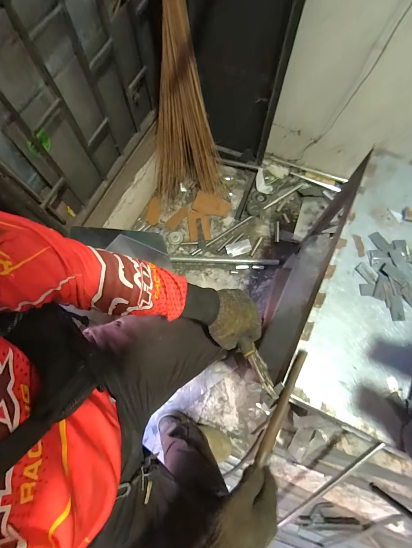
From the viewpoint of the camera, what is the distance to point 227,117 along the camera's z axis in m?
1.031

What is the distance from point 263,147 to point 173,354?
97.5 cm

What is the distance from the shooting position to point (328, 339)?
1.518 ft

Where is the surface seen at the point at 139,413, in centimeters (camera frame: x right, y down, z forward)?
(-12.1, 26.1, 46.6)

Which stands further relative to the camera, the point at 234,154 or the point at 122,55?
the point at 234,154

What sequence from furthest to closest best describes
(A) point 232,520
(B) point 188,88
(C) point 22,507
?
(B) point 188,88 > (A) point 232,520 > (C) point 22,507

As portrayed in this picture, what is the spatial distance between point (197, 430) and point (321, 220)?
2.677 feet

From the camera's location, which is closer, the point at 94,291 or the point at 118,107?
the point at 94,291

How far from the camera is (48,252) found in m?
0.289

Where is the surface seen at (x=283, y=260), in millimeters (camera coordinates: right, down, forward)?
(319, -46, 1047)

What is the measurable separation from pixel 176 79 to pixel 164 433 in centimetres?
109.7

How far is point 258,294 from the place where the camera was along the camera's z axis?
1022mm

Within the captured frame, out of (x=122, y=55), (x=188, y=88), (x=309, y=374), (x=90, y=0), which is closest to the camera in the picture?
(x=309, y=374)

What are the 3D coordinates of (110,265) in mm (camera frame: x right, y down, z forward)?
(-124, -8, 348)

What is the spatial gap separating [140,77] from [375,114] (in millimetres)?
810

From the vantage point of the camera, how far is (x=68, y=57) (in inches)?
27.07

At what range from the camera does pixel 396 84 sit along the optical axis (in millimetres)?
818

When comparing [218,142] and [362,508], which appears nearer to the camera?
[362,508]

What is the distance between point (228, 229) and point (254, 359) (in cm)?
74.6

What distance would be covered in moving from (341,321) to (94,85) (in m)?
0.904

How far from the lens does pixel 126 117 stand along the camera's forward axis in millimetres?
940

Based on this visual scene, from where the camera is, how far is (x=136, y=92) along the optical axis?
94.0 centimetres

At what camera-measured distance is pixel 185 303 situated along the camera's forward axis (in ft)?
1.324
